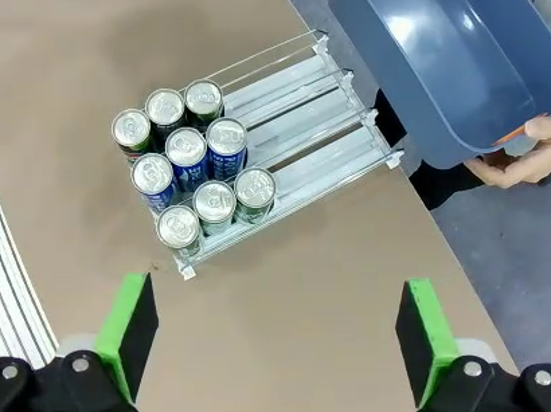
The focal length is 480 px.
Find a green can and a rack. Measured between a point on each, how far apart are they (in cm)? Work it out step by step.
Green can: pixel (253, 184), depth ~ 58.1 cm
Rack: pixel (313, 133), depth ~ 75.5 cm
Gap in the image plane ~ 11.3 cm
Depth gap = 75.5 - 58.1 = 17.4 cm
Straight-line distance = sqrt(gap in the image plane**2 + depth gap**2) = sqrt(11.3**2 + 17.4**2) = 20.7 cm
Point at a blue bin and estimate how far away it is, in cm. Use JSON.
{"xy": [462, 55], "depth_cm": 56.0}
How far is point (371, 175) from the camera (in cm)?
74.6
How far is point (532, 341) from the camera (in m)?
1.571
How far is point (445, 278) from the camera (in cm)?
70.2
